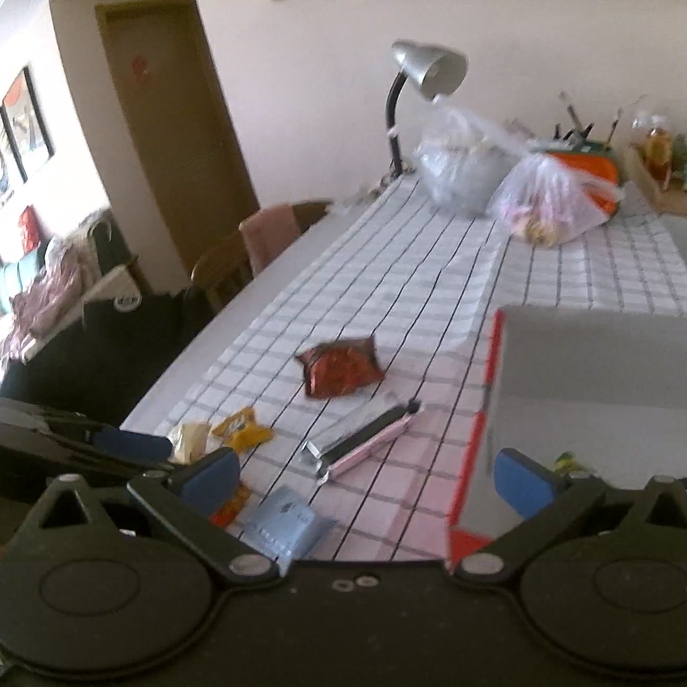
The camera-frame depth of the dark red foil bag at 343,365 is 42 centimetres.
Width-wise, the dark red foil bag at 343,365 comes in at 8 centimetres.
